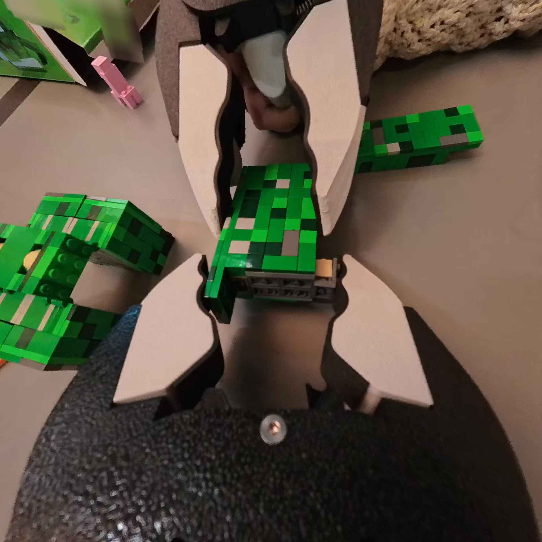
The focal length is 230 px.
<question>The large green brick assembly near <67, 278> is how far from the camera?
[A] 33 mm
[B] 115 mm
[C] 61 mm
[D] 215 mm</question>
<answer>B</answer>
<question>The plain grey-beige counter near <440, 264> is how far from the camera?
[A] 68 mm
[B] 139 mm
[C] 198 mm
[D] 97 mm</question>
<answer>B</answer>
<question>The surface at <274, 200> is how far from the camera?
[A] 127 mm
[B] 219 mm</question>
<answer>A</answer>
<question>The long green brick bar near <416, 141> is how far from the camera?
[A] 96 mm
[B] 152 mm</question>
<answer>B</answer>
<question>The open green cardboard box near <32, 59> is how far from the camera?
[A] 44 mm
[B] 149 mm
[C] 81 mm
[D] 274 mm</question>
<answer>D</answer>
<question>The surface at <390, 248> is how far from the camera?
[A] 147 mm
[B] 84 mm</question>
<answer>A</answer>
